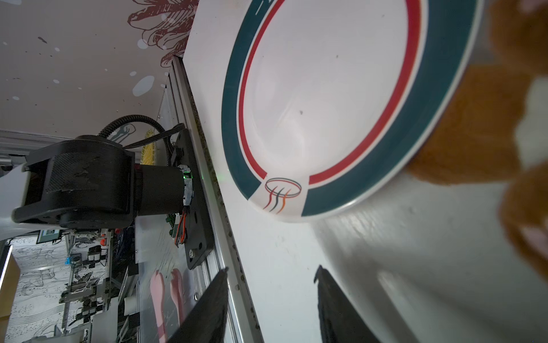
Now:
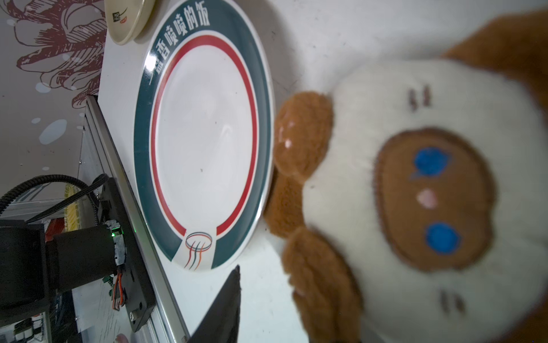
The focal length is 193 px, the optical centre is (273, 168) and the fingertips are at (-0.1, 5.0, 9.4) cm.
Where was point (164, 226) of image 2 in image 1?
[242, 168]
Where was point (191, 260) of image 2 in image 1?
[272, 203]
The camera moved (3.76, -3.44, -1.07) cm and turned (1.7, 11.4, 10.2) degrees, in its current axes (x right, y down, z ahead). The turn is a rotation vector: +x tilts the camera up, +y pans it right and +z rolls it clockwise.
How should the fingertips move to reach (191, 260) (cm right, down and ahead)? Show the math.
In image 1: (272, 203)
Lens distortion: small
Without the rotation = (272, 203) rotated by (-1.7, -11.4, -10.2) degrees = (240, 213)
Parallax in x = 240 - 191 = 49 px
Pixels from centre = 240 - 273 = -33 px
Depth = (focal length * move right - pixels from centre * move ahead) / parallax = (193 * 3.76 - (-33) * (-1.07)) / 49 = (725.68 - 35.31) / 49 = 690.37 / 49 = 14.1 cm
Right of the camera ≈ -6.0 cm
Down from the camera ≈ 6.3 cm
From the fingertips = (right, down, depth) - fingertips = (-6.0, 6.3, 14.1) - (-0.1, 5.0, 9.4) = (-5.9, 1.3, 4.7) cm
Would closing now pinch that exact spot? no
